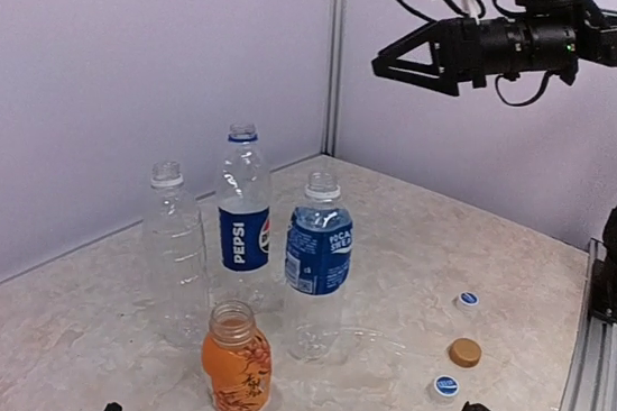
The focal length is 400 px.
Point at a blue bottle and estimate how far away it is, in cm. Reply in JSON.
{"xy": [320, 237], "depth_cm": 35.8}
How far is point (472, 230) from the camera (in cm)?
71.1
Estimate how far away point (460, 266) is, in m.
0.602
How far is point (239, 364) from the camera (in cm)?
32.4
